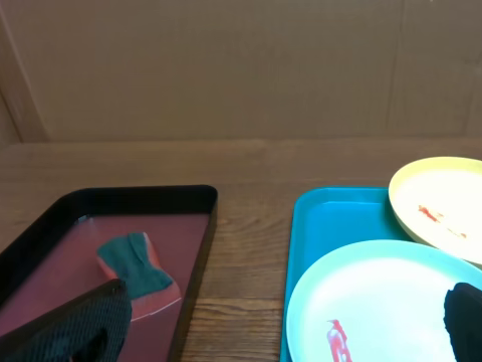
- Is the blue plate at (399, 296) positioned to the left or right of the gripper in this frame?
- right
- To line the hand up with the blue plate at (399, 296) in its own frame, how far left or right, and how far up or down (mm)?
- 97 millimetres right; 145 millimetres down
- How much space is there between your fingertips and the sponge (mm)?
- 244 millimetres
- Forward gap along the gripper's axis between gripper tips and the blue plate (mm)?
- 144 millimetres
